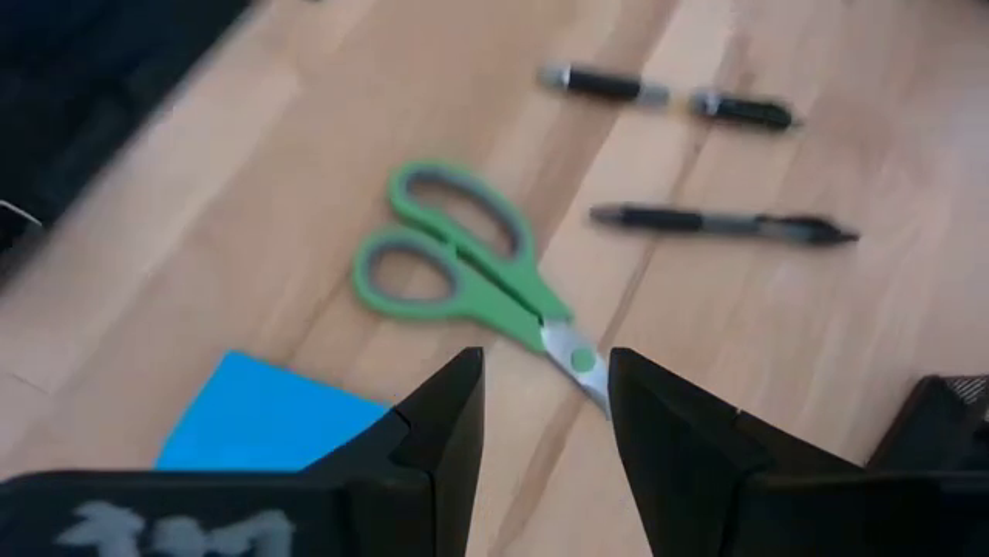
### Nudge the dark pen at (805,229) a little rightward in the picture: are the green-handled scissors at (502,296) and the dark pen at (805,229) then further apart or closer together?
further apart

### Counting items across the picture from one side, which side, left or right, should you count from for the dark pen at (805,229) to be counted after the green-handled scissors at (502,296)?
left

